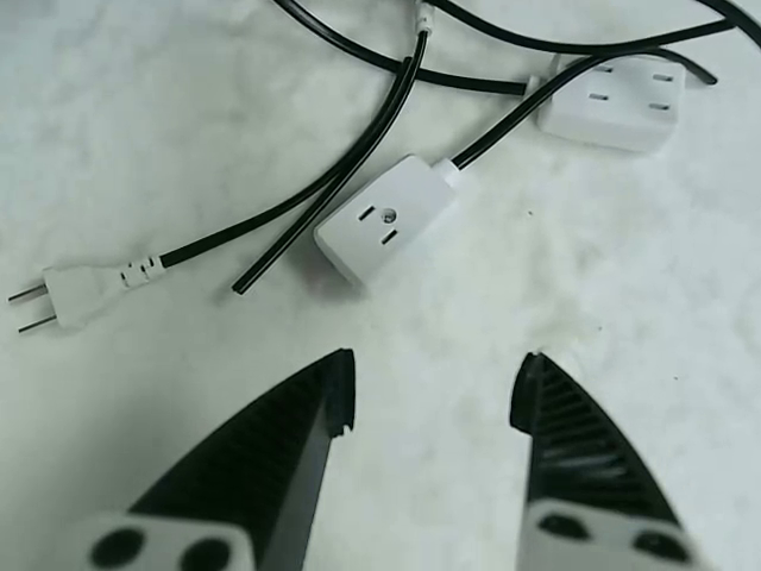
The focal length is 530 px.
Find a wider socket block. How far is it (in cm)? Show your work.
Pixel: (618, 100)
Edges: (557, 89), (678, 109)
Span in the image = √((678 - 557)² + (109 - 89)²) = 123 px
Real span ≈ 4.3 cm
Depth = focal length · real span / span in the image = 530 · 4.3 / 123 = 18.5 cm
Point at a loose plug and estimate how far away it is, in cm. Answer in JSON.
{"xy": [77, 296], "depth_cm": 19.3}
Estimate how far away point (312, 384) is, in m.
0.118
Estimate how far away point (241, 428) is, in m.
0.101
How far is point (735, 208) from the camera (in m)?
0.211
